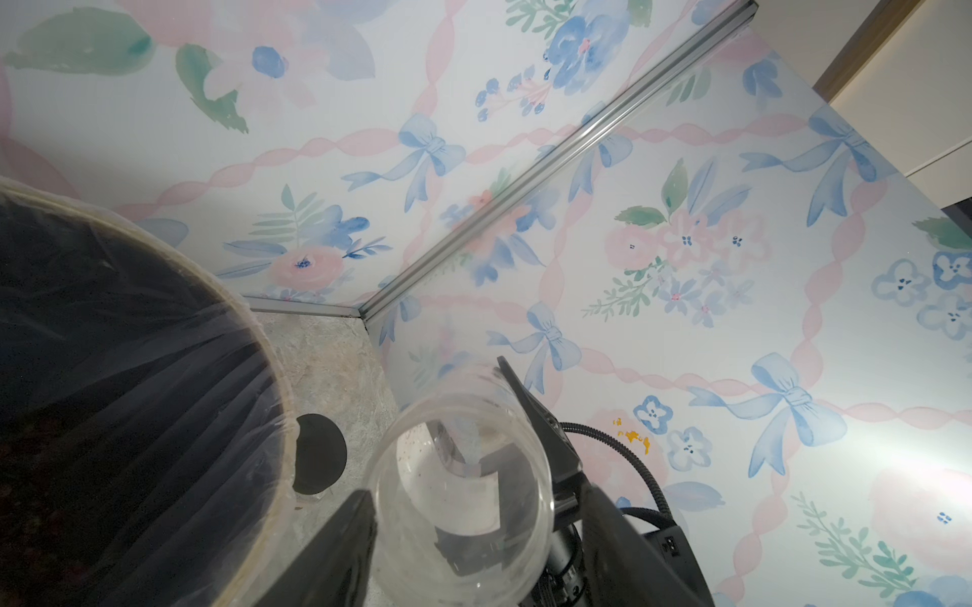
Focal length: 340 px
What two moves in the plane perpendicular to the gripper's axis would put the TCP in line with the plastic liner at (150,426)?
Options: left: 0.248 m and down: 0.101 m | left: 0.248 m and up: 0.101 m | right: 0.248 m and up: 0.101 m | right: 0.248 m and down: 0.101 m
left: 0.248 m and down: 0.101 m

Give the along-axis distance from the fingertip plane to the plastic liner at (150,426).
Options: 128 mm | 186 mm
128 mm

